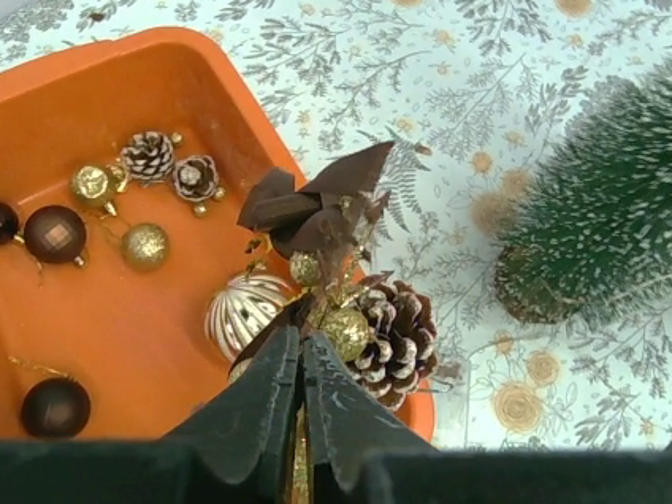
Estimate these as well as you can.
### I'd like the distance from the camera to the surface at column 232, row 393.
9.8 centimeters

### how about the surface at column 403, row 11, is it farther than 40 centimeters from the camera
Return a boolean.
true

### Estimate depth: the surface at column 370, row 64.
62.0 centimeters

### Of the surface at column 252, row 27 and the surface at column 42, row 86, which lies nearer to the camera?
the surface at column 42, row 86

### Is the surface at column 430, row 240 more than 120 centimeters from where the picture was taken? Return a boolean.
false

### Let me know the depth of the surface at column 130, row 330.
49.3 centimeters

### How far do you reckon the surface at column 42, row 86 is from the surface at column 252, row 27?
24.2 centimeters

